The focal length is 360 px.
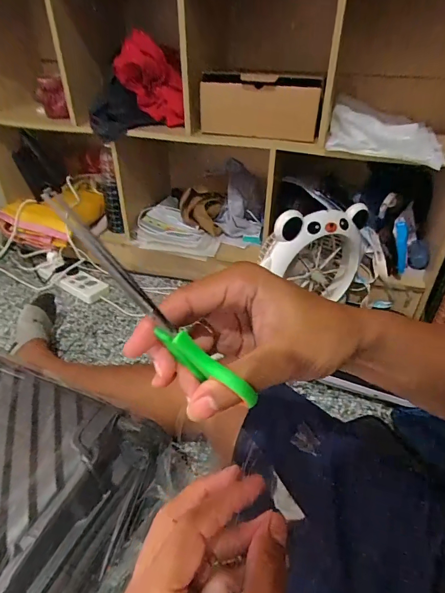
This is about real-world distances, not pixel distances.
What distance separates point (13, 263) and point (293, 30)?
3.162 ft

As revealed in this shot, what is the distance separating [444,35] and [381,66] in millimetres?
126

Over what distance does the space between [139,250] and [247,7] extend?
0.599m

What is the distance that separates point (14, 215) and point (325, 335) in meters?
1.080

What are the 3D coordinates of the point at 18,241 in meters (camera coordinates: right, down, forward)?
(-0.589, -0.160, 1.049)

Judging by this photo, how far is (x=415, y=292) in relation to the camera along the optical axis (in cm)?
85.3

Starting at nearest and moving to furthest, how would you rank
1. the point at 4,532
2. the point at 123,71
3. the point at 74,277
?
the point at 4,532
the point at 123,71
the point at 74,277

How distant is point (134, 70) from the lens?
83.3cm

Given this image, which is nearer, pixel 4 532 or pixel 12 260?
pixel 4 532

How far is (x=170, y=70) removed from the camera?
0.885 metres

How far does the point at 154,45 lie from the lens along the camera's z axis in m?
0.842

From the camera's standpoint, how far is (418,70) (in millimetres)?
776

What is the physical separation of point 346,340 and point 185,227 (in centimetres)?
85.8

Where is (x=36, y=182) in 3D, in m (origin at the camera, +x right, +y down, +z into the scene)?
(-0.558, -0.341, 1.087)

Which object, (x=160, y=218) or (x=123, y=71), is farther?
(x=160, y=218)

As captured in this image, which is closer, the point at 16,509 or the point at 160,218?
the point at 16,509

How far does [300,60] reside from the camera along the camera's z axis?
2.946 ft

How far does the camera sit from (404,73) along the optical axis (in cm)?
78.0

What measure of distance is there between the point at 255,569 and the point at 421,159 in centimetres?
72.8

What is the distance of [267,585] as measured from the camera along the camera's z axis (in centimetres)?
17.3

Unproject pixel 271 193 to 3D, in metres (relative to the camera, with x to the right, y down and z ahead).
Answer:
(0.119, -0.249, 0.875)

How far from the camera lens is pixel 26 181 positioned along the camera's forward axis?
42.27 inches

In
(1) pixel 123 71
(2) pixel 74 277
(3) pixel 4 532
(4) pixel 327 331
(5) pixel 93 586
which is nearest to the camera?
(4) pixel 327 331
